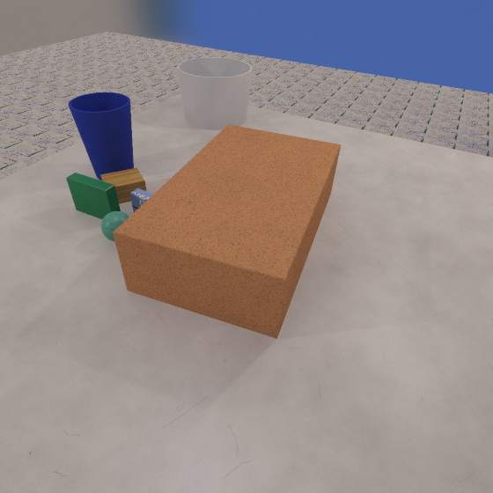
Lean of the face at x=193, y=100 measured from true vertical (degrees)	5
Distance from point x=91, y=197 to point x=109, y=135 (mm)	88
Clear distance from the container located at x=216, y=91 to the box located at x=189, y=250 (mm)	144
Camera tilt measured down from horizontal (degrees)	40
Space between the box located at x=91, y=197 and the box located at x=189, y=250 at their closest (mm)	73
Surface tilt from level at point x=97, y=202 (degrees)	90
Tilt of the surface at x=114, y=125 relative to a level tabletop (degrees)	84
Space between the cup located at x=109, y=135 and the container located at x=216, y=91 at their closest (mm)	150
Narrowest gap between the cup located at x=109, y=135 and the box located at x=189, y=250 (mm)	110
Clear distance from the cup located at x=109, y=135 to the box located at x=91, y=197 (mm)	52
